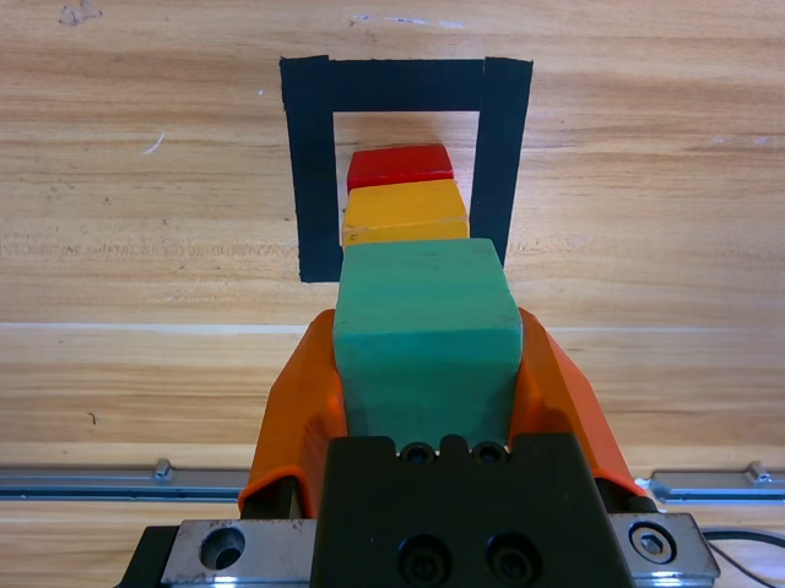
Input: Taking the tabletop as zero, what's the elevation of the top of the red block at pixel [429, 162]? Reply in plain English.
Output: Measured up from the tabletop, the highest point of the red block at pixel [429, 162] is at 1.6 inches.
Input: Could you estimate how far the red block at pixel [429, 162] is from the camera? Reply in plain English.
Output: The distance from the camera to the red block at pixel [429, 162] comes out to 7.4 inches.
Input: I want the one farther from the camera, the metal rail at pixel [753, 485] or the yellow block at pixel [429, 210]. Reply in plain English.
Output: Between the metal rail at pixel [753, 485] and the yellow block at pixel [429, 210], the one lying at greater depth is the metal rail.
